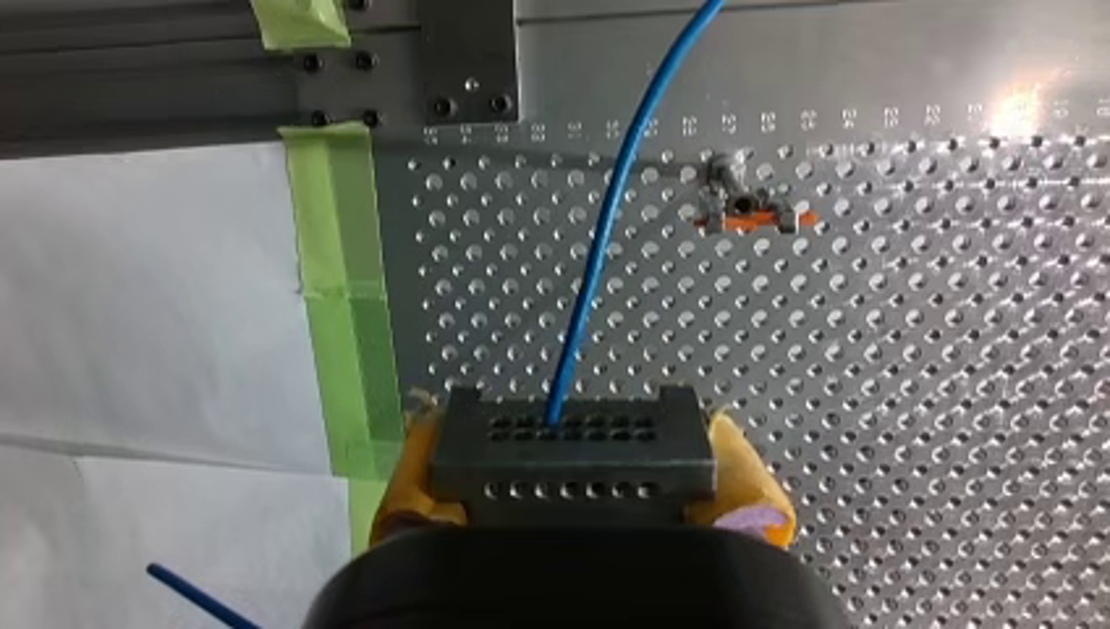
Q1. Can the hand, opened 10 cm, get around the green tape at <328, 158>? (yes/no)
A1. yes

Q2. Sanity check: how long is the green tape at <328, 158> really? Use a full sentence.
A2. The span of the green tape at <328, 158> along its longest direction is 21.5 cm.

